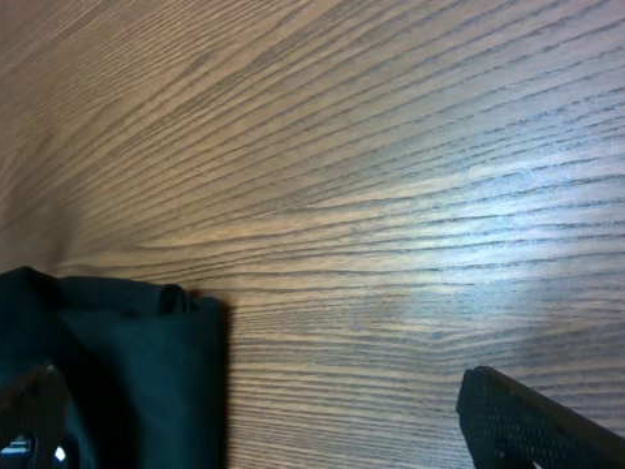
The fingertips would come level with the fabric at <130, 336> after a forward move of 12.2 cm.
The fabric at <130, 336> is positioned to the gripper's left.
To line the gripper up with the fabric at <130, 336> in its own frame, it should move 7.6 cm left and 8.3 cm down.
